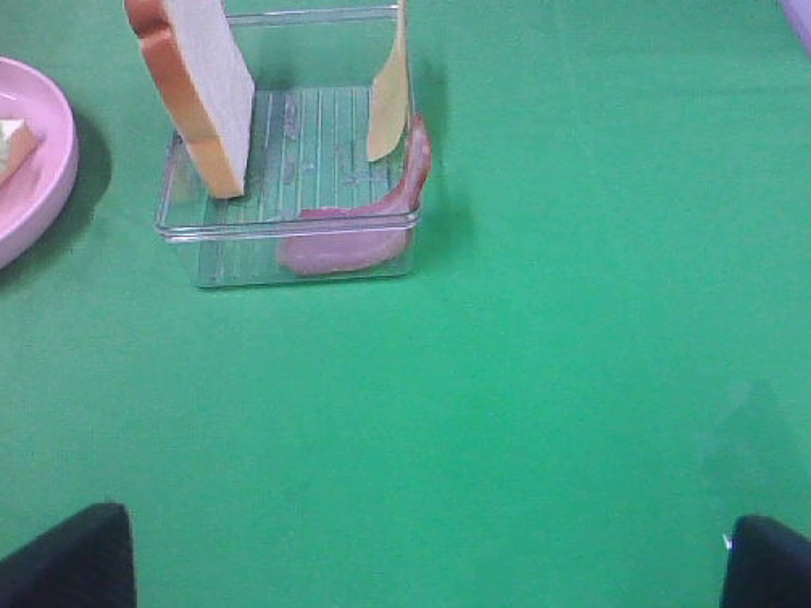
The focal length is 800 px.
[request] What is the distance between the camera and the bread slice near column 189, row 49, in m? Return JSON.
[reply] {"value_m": 0.41}
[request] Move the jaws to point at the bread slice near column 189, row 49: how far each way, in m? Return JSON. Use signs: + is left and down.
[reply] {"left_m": 0.12, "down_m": -0.07}
